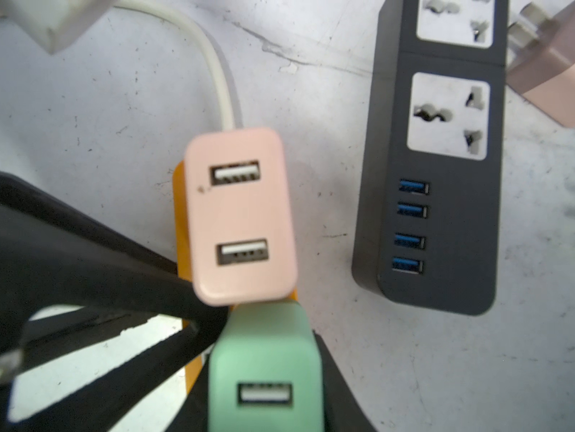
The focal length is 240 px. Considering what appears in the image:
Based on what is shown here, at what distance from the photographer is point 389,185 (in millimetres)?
108

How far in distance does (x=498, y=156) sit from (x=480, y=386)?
0.11 meters

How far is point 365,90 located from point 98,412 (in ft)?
0.56

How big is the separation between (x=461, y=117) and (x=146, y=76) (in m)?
0.17

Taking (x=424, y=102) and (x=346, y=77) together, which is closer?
(x=424, y=102)

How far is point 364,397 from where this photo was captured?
0.13m

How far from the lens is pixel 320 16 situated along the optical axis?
146 mm

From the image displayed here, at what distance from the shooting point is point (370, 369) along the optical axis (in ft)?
0.43

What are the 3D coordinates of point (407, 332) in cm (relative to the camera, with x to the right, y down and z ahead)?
(6.2, 5.7, 13.5)

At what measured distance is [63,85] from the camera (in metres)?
0.13

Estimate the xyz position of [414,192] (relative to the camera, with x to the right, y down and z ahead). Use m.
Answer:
(0.054, -0.010, 0.110)

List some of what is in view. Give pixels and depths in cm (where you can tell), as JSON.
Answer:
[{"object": "green charger", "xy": [262, 370]}, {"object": "pink charger", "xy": [239, 212], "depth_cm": 5.7}, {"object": "black power strip", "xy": [456, 224], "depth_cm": 10.9}]

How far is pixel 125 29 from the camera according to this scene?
0.449ft

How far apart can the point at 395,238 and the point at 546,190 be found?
10.5 centimetres

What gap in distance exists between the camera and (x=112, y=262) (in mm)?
56

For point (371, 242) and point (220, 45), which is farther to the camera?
point (220, 45)

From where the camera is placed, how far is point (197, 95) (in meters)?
0.14
